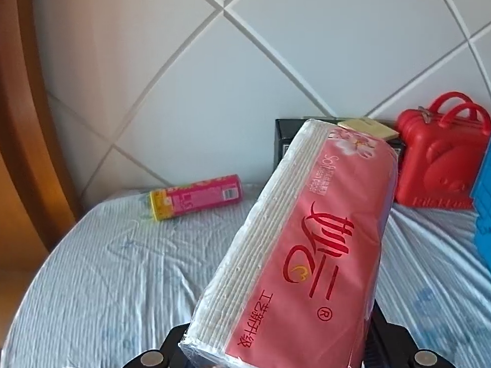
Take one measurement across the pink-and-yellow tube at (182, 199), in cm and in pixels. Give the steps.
True size ≈ 21.2 cm
Opposite edges: (150, 206), (241, 189)
Apparent size = √((241 - 150)² + (206 - 189)²) = 93 px
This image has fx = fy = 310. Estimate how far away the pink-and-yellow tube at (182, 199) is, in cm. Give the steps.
Distance from the camera = focal length × true size / apparent size = 310 × 21.2 / 93 = 70.7 cm
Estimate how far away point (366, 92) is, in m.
0.70
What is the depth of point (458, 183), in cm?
67.4
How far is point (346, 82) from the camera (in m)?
0.68
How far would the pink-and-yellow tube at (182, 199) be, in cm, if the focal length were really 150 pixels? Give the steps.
Distance from the camera = focal length × true size / apparent size = 150 × 21.2 / 93 = 34.2 cm
